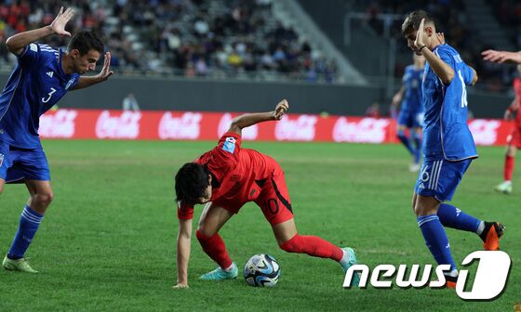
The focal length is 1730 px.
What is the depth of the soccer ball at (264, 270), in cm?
1458.6
